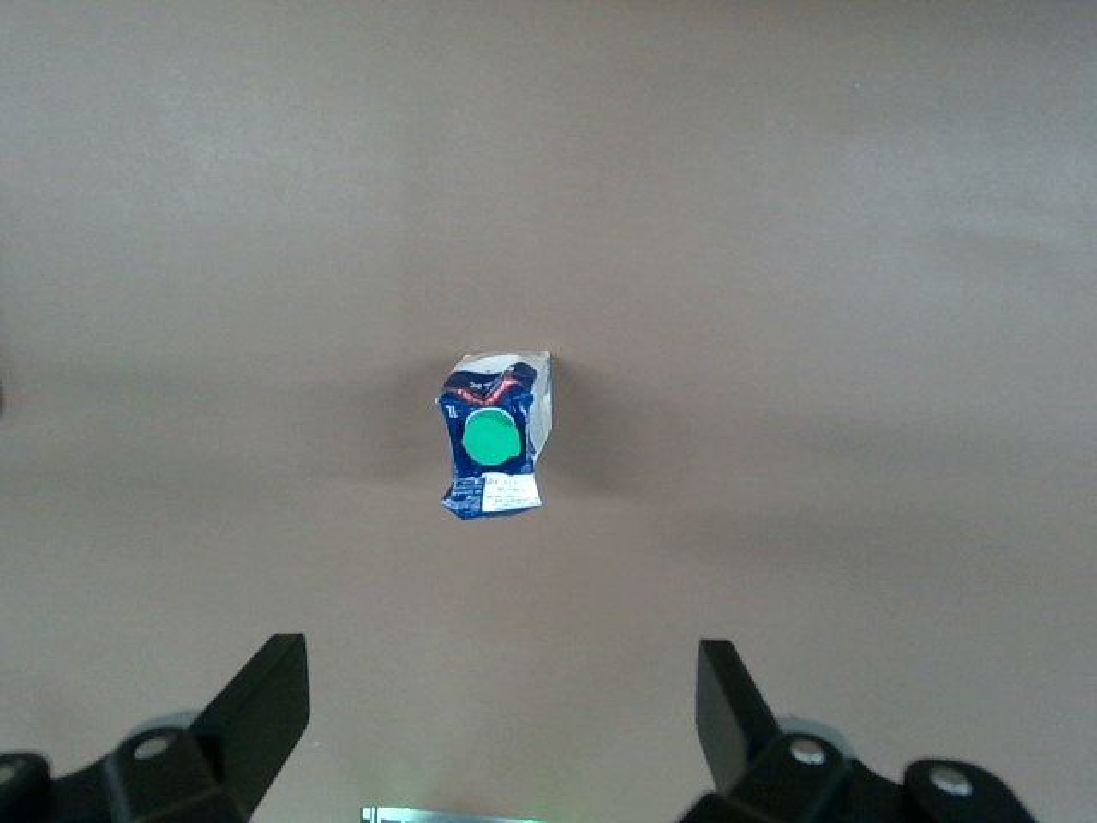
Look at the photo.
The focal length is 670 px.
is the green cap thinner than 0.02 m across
no

